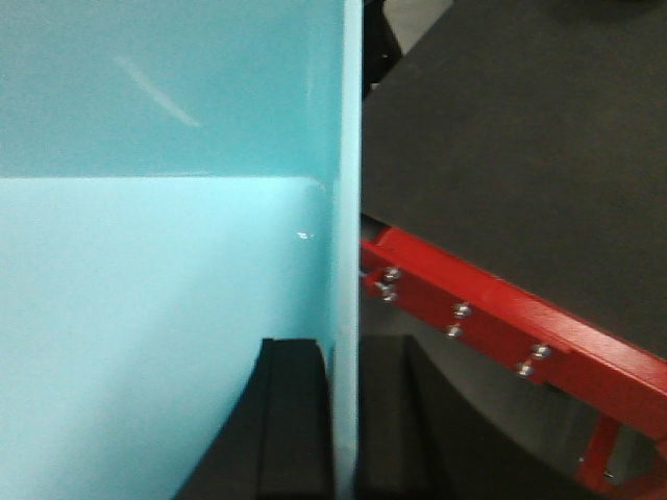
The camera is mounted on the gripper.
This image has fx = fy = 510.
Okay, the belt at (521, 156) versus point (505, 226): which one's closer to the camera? point (505, 226)
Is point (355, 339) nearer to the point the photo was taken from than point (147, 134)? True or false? true
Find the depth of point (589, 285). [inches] 20.0 inches
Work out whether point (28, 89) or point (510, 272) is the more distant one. point (510, 272)
